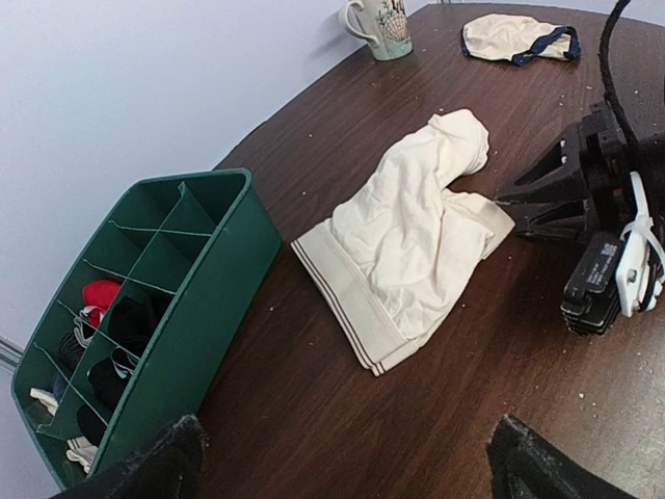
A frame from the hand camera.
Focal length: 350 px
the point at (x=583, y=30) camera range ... 43.0 centimetres.
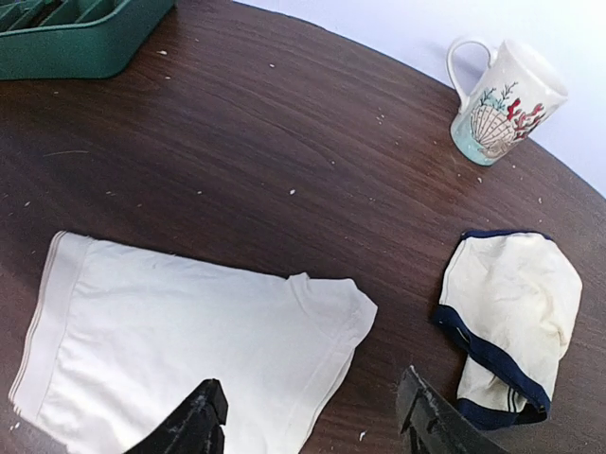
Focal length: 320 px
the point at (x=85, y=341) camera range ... 18.0 centimetres.
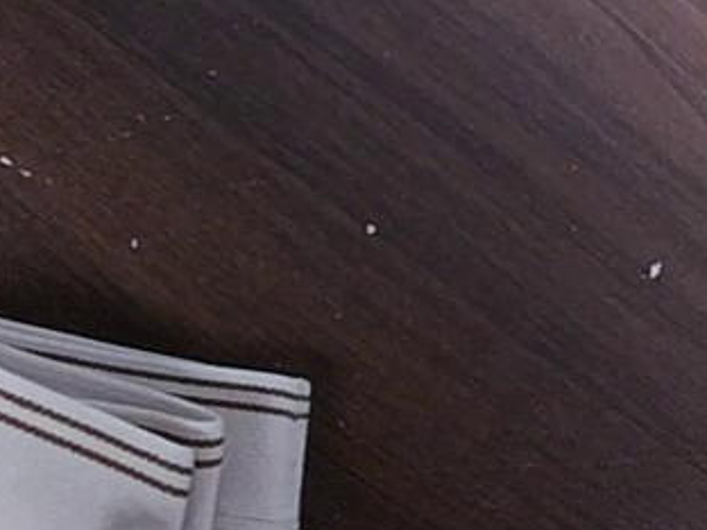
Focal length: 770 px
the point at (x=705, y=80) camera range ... 21.7 centimetres.
